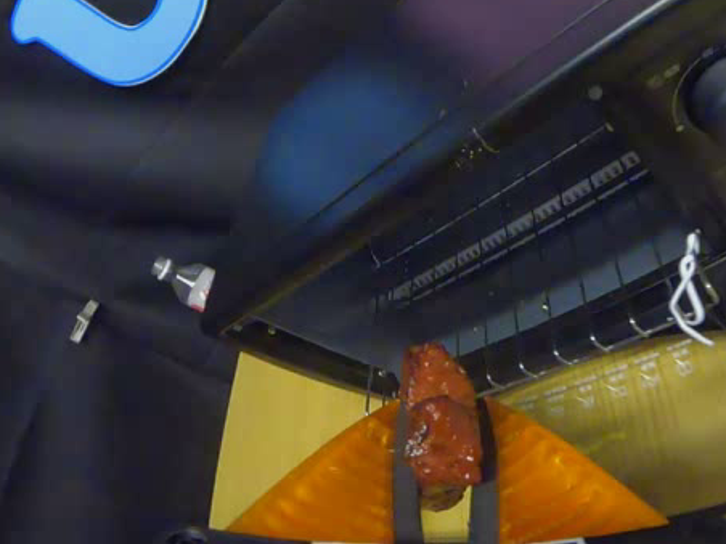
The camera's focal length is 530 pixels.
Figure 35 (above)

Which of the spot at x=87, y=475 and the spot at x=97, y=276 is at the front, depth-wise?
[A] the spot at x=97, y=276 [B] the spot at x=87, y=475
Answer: [B] the spot at x=87, y=475
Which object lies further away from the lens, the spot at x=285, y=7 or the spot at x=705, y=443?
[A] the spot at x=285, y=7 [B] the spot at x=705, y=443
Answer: [A] the spot at x=285, y=7
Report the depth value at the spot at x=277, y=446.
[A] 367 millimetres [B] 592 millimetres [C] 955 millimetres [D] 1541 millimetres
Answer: [B] 592 millimetres
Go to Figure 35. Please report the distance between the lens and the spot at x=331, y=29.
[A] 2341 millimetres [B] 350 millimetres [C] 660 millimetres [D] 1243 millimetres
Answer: [C] 660 millimetres
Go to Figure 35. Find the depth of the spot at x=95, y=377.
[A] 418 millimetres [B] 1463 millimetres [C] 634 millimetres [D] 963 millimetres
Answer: [D] 963 millimetres
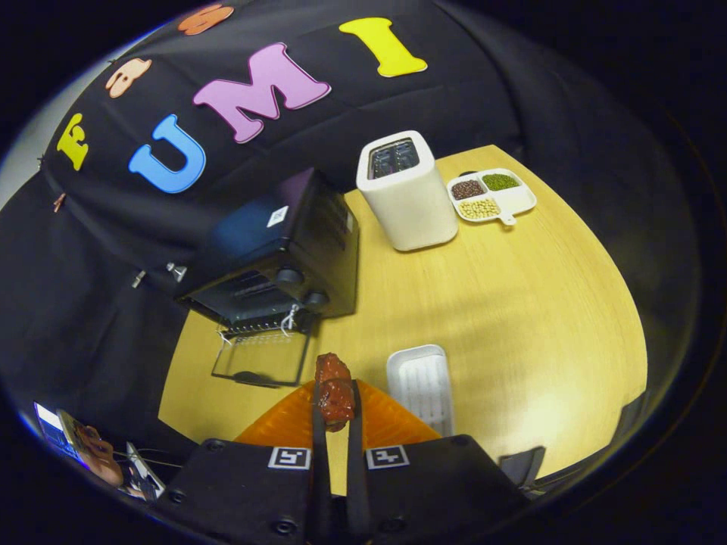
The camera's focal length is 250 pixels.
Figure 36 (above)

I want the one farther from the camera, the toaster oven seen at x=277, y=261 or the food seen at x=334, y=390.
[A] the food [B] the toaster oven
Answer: [B] the toaster oven
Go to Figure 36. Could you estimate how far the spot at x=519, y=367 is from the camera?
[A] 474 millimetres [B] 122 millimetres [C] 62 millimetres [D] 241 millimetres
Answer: [D] 241 millimetres
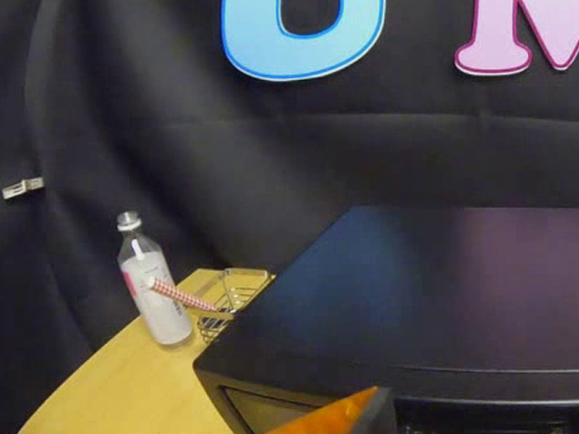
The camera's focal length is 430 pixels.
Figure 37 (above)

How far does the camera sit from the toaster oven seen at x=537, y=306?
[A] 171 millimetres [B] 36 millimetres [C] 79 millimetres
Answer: [A] 171 millimetres
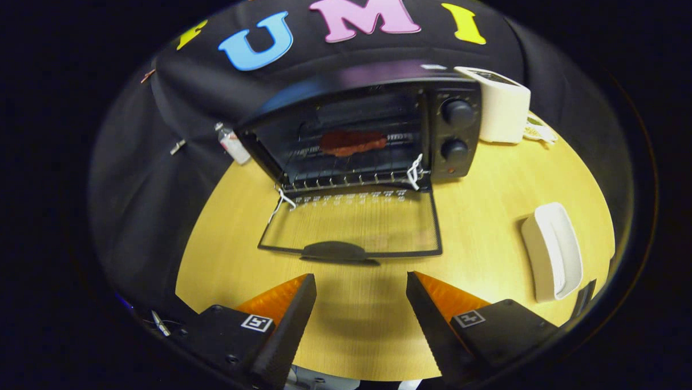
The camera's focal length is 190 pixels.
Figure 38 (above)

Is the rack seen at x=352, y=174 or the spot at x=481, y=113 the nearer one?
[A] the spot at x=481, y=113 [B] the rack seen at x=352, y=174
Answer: [A] the spot at x=481, y=113
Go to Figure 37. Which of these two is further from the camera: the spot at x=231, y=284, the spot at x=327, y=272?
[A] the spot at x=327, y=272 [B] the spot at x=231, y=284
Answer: [B] the spot at x=231, y=284
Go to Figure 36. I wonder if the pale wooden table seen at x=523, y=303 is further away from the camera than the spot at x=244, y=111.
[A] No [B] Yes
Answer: [A] No
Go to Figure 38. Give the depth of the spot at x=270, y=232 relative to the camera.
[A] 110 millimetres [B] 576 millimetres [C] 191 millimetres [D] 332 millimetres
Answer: [D] 332 millimetres
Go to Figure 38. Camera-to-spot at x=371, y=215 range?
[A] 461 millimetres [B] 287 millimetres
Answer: [B] 287 millimetres
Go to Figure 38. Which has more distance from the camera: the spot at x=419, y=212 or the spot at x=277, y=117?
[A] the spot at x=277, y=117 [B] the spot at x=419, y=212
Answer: [B] the spot at x=419, y=212
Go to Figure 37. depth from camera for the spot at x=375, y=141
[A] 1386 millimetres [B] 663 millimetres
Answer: [B] 663 millimetres
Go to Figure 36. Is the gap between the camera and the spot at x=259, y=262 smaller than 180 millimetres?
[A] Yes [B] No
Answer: [B] No
